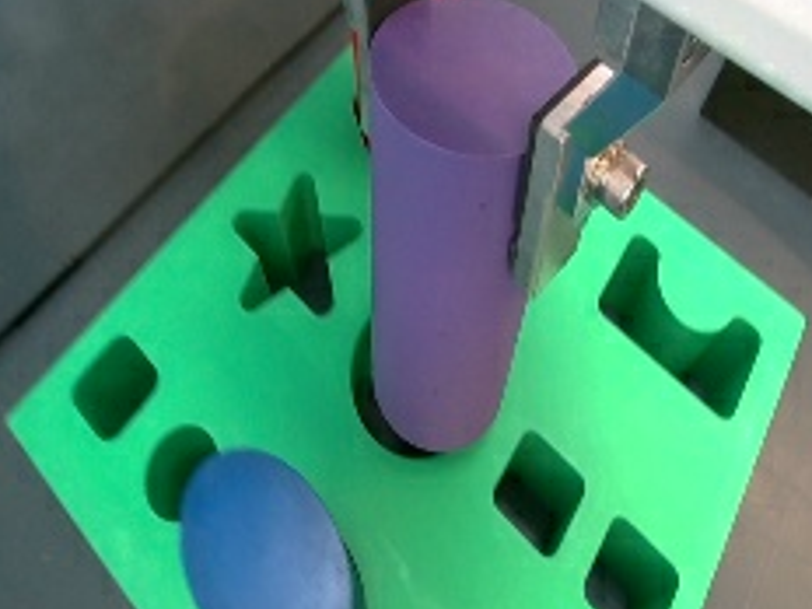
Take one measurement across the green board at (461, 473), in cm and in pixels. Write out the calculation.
Actual span ≈ 24.1 cm
Edge pixels: (106, 312), (708, 586)
Span in pixels = √((708 - 106)² + (586 - 312)²) = 661 px
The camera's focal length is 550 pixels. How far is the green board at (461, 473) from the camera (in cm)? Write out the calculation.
Distance from the camera = focal length × actual span / span in pixels = 550 × 24.1 / 661 = 20.1 cm
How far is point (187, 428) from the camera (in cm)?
20.8
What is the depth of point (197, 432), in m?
0.210
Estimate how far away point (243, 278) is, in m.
0.228
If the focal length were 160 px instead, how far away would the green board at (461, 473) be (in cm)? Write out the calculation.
Distance from the camera = focal length × actual span / span in pixels = 160 × 24.1 / 661 = 5.8 cm
